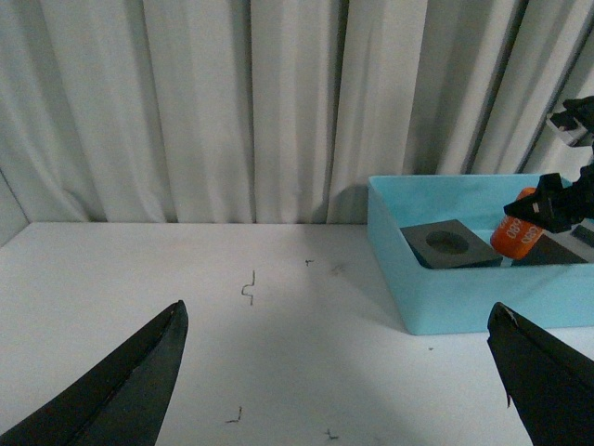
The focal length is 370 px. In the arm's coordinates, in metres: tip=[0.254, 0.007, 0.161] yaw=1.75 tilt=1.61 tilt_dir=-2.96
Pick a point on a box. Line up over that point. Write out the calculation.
Box: at (438, 301)
Where the gripper would land: below the image
Offset right in the image: about 0.152 m
Offset up in the image: about 0.239 m
Image right, in the arm's axes = (cos(yaw), sin(yaw)) = (cos(1.75), sin(1.75)) = (-0.178, 0.984)
Image up, in the arm's axes = (-sin(yaw), cos(yaw)) = (-0.984, -0.178)
Move = offset right * image right + offset up * image up = 0.152 * (-0.178, 0.984) + 0.239 * (-0.984, -0.178) = (-0.262, 0.107) m
New position = tip + move = (0.254, 0.007) + (-0.262, 0.107) = (-0.008, 0.114) m
Distance to move = sqrt((-0.262)^2 + 0.107^2) = 0.283 m
Already lined up (within 0.02 m)? 0.283 >= 0.02, so no
